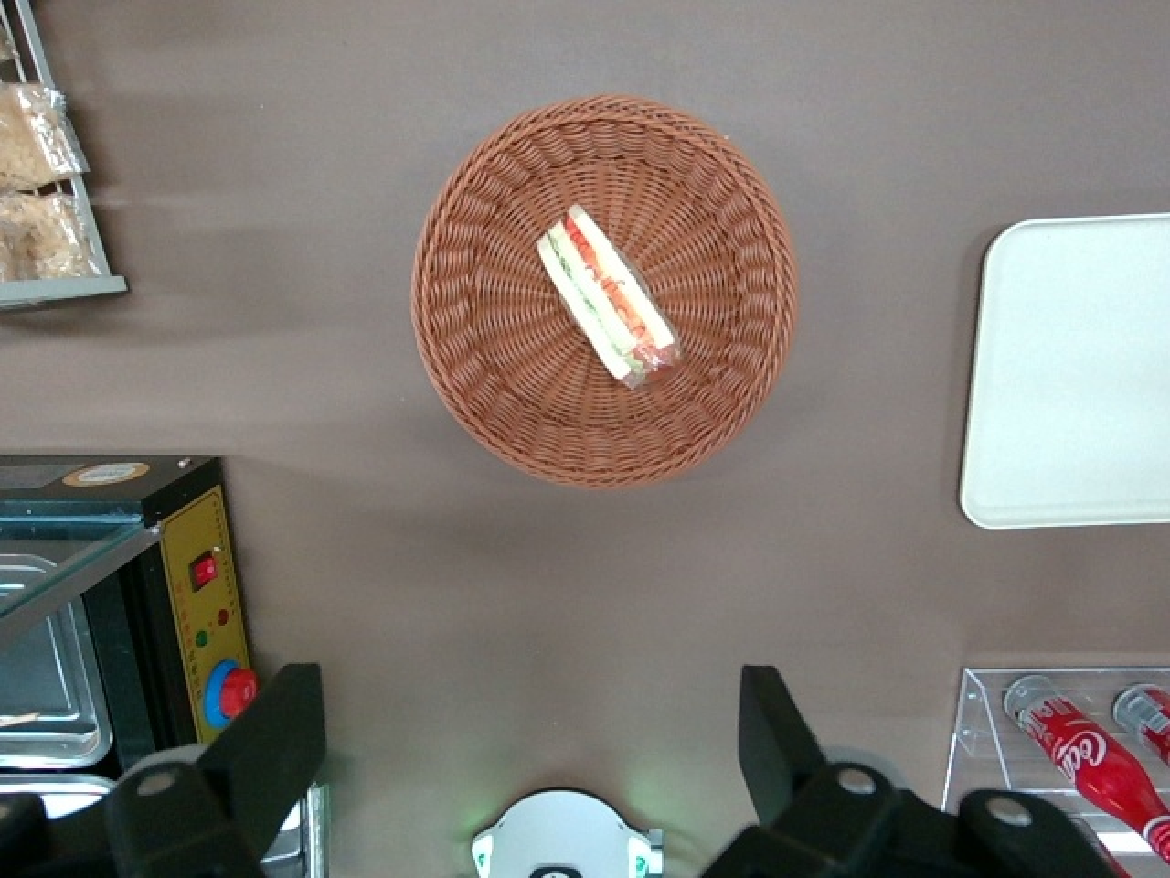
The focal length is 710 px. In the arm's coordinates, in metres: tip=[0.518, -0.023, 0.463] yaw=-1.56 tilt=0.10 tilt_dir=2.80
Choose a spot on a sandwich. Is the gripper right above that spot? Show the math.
Sandwich: pixel (607, 295)
Where the gripper would land: (589, 375)
Gap right in the image ≈ 0.017 m
Gap up in the image ≈ 0.070 m
Image right, in the arm's axes = (cos(yaw), sin(yaw)) = (cos(-1.56), sin(-1.56)) = (0.011, -1.000)
Image up, in the arm's axes = (-sin(yaw), cos(yaw)) = (1.000, 0.011)
Move = gap right · image right + gap up · image up = 0.017 · (0.011, -1.000) + 0.070 · (1.000, 0.011) = (0.070, -0.016) m
Target = tip + move = (0.518, -0.023) + (0.070, -0.016) = (0.588, -0.039) m
Length of the move = √(0.070² + (-0.016)²) = 0.072 m
Lined up (within 0.02 m)? 0.072 ≥ 0.02, so no
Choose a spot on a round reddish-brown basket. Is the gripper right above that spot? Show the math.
Round reddish-brown basket: pixel (494, 386)
Where the gripper would land: (589, 375)
Gap right in the image ≈ -0.079 m
Gap up in the image ≈ -0.008 m
Image right, in the arm's axes = (cos(yaw), sin(yaw)) = (cos(-1.56), sin(-1.56)) = (0.011, -1.000)
Image up, in the arm's axes = (-sin(yaw), cos(yaw)) = (1.000, 0.011)
Move = gap right · image right + gap up · image up = -0.079 · (0.011, -1.000) + (-0.008) · (1.000, 0.011) = (-0.009, 0.079) m
Target = tip + move = (0.518, -0.023) + (-0.009, 0.079) = (0.509, 0.056) m
Length of the move = √((-0.009)² + 0.079²) = 0.080 m
Lined up (within 0.02 m)? 0.080 ≥ 0.02, so no
